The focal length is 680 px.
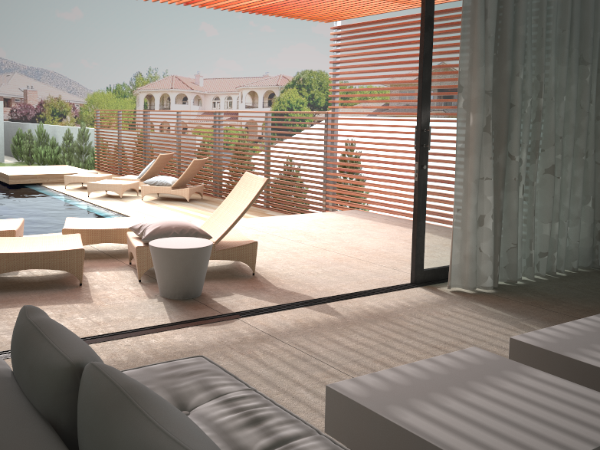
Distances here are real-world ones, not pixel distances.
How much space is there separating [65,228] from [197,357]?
3985mm

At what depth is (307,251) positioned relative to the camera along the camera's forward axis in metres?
6.84

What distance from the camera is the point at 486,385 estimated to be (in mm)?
2828

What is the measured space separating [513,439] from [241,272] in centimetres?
374

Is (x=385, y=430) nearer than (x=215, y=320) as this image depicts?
Yes

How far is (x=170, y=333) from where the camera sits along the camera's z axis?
416cm

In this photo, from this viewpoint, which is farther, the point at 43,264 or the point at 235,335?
the point at 43,264

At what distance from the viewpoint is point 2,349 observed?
3867 mm

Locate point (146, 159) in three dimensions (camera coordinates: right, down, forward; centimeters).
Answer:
(-374, -161, 1641)

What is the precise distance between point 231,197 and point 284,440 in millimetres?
4354

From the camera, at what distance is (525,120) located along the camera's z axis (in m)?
5.44

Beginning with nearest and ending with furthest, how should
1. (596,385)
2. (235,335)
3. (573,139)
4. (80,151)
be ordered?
(596,385)
(235,335)
(573,139)
(80,151)

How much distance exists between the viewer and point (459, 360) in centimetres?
310

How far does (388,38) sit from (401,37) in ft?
0.80

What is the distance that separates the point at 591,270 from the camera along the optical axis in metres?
6.18

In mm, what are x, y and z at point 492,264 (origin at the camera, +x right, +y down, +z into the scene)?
(1502, 302, 5340)

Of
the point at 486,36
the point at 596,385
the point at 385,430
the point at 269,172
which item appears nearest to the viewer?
the point at 385,430

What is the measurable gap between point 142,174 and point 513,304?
34.6 feet

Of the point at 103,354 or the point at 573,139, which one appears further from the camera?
the point at 573,139

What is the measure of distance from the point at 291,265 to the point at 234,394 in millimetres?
3926

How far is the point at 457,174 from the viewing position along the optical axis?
5.23 m

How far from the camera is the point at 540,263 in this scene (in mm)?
5826

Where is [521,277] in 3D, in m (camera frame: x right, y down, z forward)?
(1.83, 0.43, 5.67)
